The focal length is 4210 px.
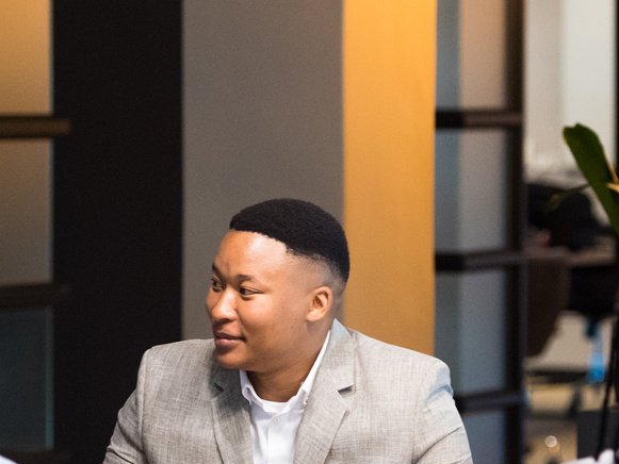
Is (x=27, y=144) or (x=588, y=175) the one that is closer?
(x=588, y=175)

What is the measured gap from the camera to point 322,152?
1246 centimetres

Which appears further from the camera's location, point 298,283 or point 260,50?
point 260,50

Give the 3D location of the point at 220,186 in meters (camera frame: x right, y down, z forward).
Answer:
(-0.27, -0.14, 12.63)

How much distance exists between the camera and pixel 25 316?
11.9 metres

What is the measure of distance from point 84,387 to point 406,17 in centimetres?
150

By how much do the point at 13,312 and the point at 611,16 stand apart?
1473cm

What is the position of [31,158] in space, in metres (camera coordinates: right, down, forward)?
(-0.78, -0.21, 11.88)

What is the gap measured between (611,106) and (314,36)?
1393 cm

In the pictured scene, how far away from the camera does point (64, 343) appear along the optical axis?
1280cm

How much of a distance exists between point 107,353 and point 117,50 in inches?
36.1

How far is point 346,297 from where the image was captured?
41.0 feet

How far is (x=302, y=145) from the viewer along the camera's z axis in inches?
492

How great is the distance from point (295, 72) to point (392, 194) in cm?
61

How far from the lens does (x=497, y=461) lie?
49.4ft

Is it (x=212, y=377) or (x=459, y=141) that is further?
(x=459, y=141)

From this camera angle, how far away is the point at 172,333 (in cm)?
1274

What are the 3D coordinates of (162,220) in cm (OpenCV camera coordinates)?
(-44, -3, 1268)

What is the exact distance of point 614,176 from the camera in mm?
9418

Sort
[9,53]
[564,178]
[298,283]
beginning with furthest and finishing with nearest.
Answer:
1. [564,178]
2. [9,53]
3. [298,283]

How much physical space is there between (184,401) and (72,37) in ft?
19.7

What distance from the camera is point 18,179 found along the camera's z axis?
38.8 ft

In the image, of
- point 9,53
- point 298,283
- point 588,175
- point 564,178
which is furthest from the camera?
point 564,178
